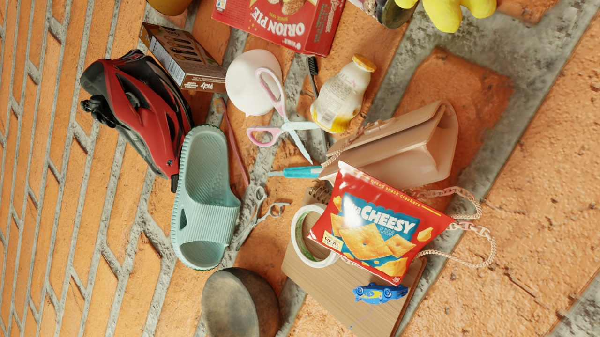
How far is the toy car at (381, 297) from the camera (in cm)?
56.2
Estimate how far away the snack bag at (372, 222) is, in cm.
49.3
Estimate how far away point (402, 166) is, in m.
0.488
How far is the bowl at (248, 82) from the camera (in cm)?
73.3
